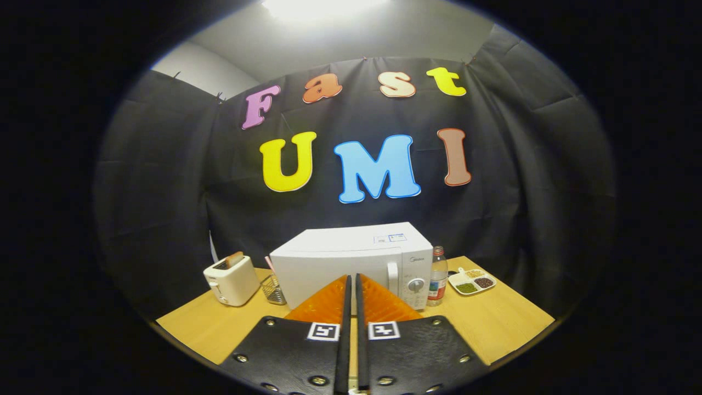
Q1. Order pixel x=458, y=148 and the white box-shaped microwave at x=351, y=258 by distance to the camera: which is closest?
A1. The white box-shaped microwave at x=351, y=258 is closer to the camera.

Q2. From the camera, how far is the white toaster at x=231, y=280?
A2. That's 417 mm.

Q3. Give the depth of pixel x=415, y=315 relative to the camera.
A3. 79 mm, roughly.

